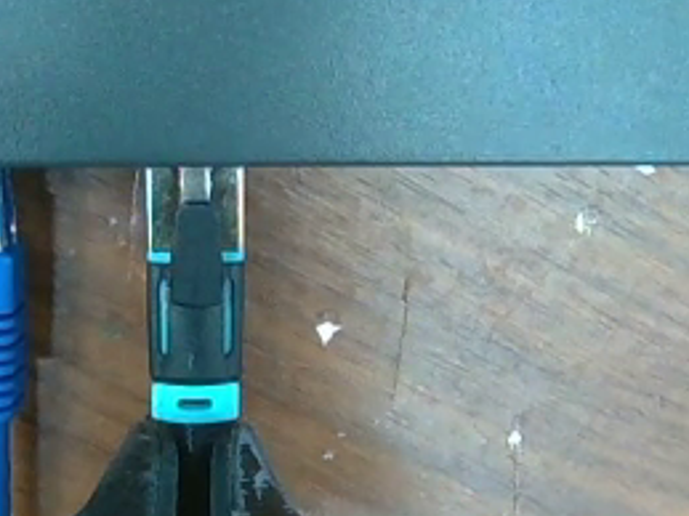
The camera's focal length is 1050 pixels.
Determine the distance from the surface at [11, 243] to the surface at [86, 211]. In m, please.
Around 0.017 m.
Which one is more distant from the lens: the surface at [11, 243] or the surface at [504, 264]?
The surface at [504, 264].
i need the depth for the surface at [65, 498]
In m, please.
Around 0.149 m.
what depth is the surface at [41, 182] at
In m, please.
Around 0.138 m.
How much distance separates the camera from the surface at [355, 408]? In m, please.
Around 0.151 m.
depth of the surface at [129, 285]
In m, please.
Around 0.143 m.
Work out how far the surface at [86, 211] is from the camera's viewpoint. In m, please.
Around 0.139 m.
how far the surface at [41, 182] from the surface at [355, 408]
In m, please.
Around 0.054 m.
